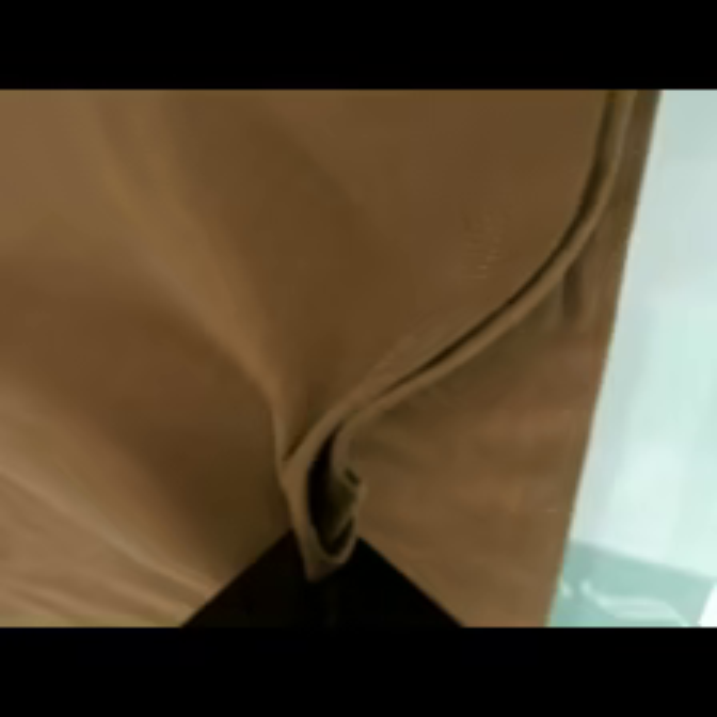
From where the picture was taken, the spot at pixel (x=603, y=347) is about 21.0 cm away.
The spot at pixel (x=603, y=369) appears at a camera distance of 21.3 cm.
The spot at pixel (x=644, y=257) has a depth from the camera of 19.8 cm.
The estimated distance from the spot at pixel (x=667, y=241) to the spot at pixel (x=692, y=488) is 7.3 cm.
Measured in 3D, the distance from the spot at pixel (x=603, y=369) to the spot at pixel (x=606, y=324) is 1.4 cm.
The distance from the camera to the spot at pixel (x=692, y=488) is 21.5 cm.
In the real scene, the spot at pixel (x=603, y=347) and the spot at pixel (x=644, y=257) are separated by 2.7 cm, point to point.
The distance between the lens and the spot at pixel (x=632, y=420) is 21.5 cm.
